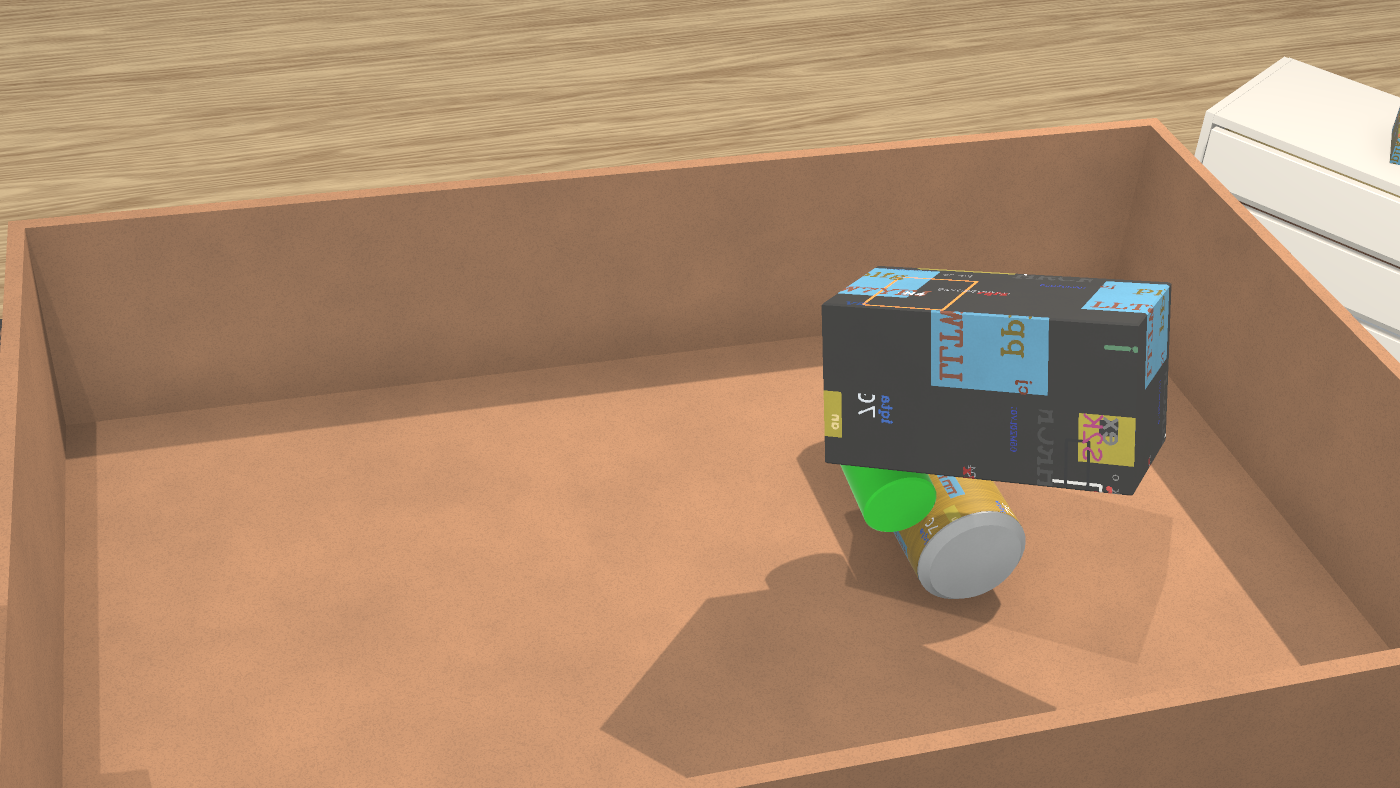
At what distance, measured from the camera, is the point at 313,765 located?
0.712 meters

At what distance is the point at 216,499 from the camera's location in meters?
0.839

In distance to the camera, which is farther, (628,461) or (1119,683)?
(628,461)

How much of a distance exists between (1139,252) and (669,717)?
415 millimetres

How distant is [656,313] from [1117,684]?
1.041ft

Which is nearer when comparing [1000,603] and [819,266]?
[1000,603]

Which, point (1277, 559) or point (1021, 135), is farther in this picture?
point (1021, 135)

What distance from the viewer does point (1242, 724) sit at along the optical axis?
625 millimetres

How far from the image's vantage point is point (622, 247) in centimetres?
90.5

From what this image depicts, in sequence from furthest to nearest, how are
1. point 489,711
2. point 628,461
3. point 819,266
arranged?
point 819,266 → point 628,461 → point 489,711

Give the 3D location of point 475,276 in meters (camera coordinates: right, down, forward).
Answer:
(-0.115, -0.060, 0.891)

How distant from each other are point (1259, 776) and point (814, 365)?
375mm

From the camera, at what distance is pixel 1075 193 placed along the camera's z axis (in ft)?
3.172

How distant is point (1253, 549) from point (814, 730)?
10.17 inches

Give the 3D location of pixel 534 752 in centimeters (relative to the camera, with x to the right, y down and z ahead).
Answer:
(-6.9, 15.0, 72.5)

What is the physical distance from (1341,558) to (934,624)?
20.4cm

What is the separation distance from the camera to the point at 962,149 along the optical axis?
92.7 cm

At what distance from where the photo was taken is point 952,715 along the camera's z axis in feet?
2.476

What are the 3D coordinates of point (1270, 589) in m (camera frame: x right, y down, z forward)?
(0.274, 0.094, 0.831)

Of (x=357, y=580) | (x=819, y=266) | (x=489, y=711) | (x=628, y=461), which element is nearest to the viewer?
(x=489, y=711)

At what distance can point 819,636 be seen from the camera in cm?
78.8

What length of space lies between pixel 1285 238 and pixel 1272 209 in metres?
0.040

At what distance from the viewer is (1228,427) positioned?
913 millimetres
